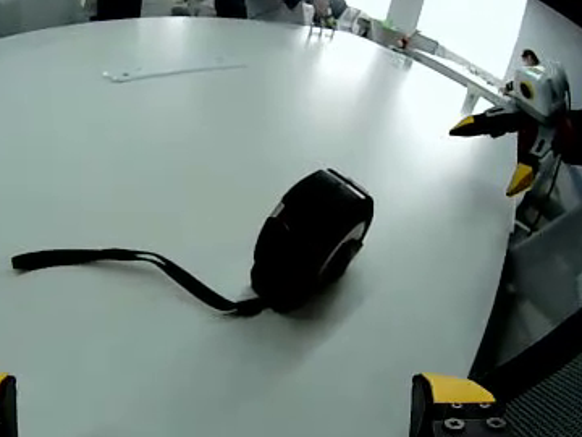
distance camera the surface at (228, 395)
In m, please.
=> Estimated at 0.176 meters.
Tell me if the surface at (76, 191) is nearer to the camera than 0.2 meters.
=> No
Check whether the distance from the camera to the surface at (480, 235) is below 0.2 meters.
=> No
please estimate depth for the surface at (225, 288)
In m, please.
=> About 0.236 meters from the camera.
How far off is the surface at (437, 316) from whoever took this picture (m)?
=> Its depth is about 0.279 meters.
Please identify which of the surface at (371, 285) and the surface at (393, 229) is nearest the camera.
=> The surface at (371, 285) is nearer the lens.
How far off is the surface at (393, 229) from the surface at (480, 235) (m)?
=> Just about 0.160 meters.
